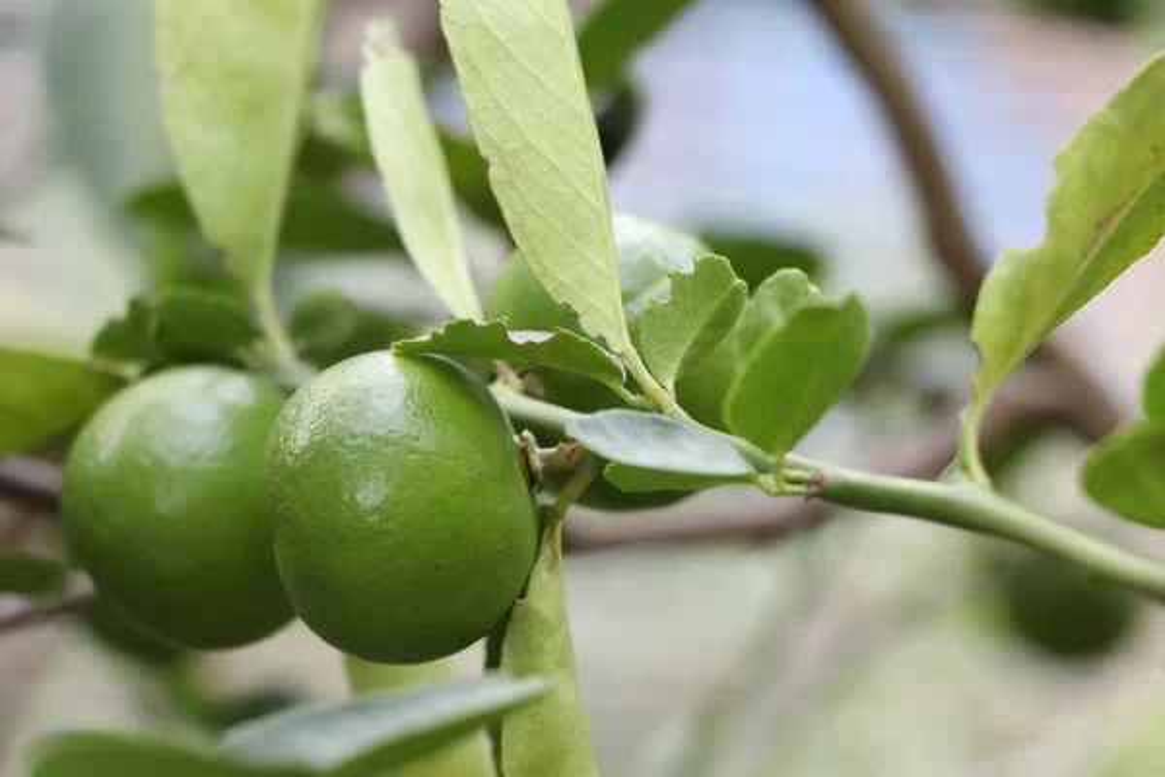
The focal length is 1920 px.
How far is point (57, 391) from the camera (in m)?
0.336
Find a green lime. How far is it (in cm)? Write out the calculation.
Location: (399, 507)
Opposite edges: (371, 356), (426, 659)
Apparent size = √((426 - 371)² + (659 - 356)²) = 308 px
True size ≈ 4.3 cm
Distance = focal length · true size / apparent size = 1920 · 4.3 / 308 = 26.8 cm
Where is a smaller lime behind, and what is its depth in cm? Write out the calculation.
Location: (179, 507)
Opposite edges: (164, 371), (197, 647)
Apparent size = √((197 - 164)² + (647 - 371)²) = 278 px
True size ≈ 4.4 cm
Distance = focal length · true size / apparent size = 1920 · 4.4 / 278 = 30.4 cm
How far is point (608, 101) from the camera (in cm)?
45.9
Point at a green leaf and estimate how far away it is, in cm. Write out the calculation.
Location: (414, 169)
Opposite edges: (371, 26), (461, 317)
Apparent size = √((461 - 371)² + (317 - 26)²) = 305 px
True size ≈ 5.0 cm
Distance = focal length · true size / apparent size = 1920 · 5.0 / 305 = 31.5 cm
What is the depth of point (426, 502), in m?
0.265
